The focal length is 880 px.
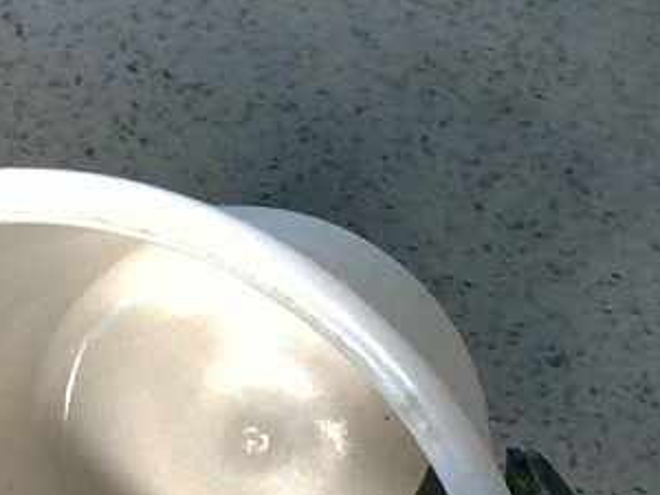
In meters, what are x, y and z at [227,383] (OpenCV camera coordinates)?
(-0.018, 0.024, 0.154)

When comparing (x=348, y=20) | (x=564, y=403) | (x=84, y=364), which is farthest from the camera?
(x=348, y=20)

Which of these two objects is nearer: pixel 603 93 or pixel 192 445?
pixel 192 445

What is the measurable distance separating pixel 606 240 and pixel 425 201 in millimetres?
48

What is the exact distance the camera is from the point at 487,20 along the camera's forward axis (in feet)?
0.782

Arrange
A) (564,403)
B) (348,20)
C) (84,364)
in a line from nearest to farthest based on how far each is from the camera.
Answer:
1. (84,364)
2. (564,403)
3. (348,20)

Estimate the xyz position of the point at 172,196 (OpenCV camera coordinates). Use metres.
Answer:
(-0.013, -0.004, 0.073)

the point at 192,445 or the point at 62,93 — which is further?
the point at 62,93

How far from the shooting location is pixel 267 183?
22.7 cm

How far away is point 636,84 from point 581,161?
0.028 meters

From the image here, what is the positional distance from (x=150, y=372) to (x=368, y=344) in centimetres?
8.8

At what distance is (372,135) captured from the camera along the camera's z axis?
0.230 m

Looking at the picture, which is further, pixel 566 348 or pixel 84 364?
pixel 566 348

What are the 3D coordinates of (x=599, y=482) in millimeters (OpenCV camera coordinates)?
(67, 58, 212)

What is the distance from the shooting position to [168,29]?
237mm

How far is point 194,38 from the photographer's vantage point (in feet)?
0.777

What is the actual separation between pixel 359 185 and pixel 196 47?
57 millimetres

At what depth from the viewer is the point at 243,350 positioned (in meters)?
0.153

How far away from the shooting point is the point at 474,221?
226mm

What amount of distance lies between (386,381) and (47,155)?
6.96 inches

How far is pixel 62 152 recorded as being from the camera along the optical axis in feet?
0.755

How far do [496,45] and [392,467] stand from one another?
0.132 metres

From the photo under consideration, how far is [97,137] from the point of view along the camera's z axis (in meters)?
0.231
